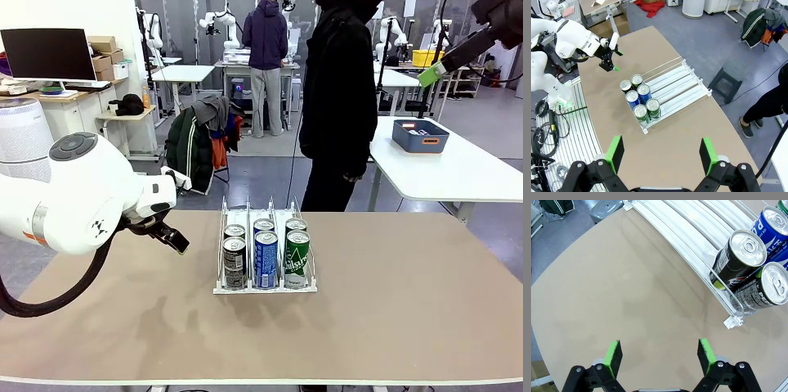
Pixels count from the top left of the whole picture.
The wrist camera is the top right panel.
The cans @ (640, 100) has a depth from the camera of 0.590m.
The distance separating the cans @ (640, 100) and the point at (634, 160) is roughly 0.263m.
Along the camera's viewing axis, the whole rack @ (685, 81) is 0.733m out.
